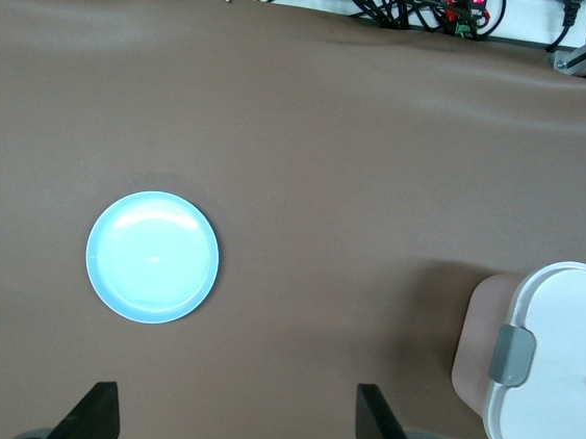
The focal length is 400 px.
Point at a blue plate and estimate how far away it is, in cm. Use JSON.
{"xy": [152, 257], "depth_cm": 57.5}
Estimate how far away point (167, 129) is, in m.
0.576
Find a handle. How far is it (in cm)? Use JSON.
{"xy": [513, 356], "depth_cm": 43.5}
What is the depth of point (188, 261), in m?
0.576
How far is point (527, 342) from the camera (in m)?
0.435
